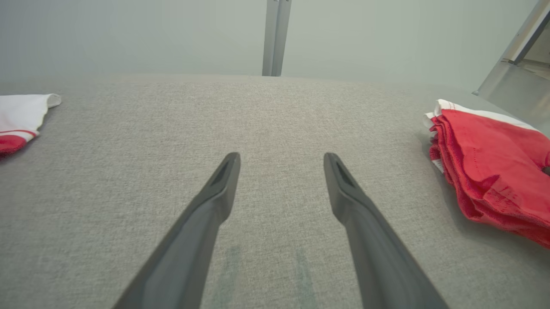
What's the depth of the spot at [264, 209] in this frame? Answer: roughly 17.2 cm
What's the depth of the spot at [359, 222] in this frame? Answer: roughly 7.1 cm
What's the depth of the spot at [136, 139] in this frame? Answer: roughly 21.4 cm
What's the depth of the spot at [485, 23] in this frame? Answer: roughly 72.4 cm
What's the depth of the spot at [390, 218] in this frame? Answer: roughly 18.0 cm
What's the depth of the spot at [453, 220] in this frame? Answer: roughly 18.8 cm
